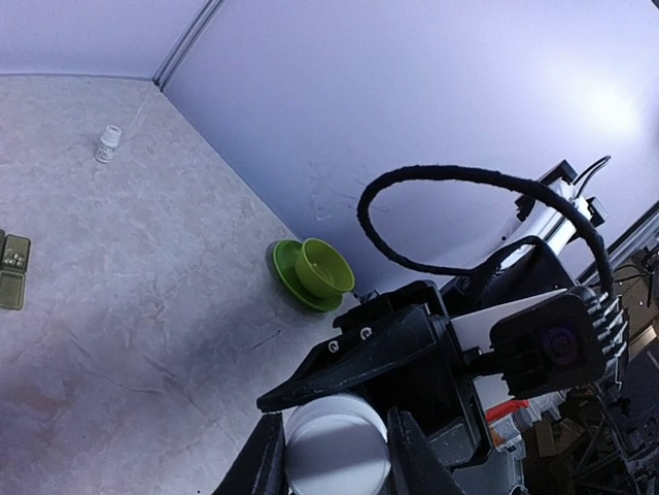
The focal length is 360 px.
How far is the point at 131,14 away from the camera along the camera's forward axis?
54.8cm

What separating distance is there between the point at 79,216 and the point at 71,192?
0.138 feet

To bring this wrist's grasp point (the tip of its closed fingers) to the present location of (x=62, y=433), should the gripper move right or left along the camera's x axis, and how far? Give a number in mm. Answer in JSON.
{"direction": "left", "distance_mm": 221}

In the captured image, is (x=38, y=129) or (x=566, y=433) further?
(x=566, y=433)

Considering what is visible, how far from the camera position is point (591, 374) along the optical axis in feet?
0.324

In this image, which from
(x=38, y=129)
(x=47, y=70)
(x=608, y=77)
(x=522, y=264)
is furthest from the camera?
(x=608, y=77)

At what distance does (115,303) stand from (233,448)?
0.638 feet

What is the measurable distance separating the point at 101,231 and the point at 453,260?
0.636 meters

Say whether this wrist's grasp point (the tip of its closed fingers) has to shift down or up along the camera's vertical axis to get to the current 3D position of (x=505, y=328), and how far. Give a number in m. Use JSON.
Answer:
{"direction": "up", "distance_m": 0.019}

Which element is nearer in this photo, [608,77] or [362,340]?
[362,340]

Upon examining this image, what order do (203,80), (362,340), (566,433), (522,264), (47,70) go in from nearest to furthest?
1. (362,340)
2. (522,264)
3. (47,70)
4. (203,80)
5. (566,433)

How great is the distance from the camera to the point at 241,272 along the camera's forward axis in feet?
1.730

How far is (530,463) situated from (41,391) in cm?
302.9

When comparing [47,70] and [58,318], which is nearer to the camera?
[58,318]

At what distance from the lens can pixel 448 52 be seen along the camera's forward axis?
611 mm

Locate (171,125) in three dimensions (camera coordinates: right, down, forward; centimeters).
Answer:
(-32.4, -24.9, 66.4)

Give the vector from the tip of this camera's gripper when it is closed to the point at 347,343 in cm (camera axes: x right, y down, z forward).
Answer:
(0.7, -0.6, 7.3)

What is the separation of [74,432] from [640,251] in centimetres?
93.2

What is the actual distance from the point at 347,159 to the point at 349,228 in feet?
0.479

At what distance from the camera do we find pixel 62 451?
0.203m

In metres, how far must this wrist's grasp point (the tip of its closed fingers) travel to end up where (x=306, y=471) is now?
0.016

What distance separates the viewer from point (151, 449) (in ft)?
0.867

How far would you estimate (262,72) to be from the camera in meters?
0.730

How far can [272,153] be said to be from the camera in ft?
2.545

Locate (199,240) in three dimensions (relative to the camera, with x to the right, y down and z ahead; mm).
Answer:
(-191, -10, 506)

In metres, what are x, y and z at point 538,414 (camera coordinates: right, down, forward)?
(0.504, 0.403, 0.722)

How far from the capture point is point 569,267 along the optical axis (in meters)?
0.650
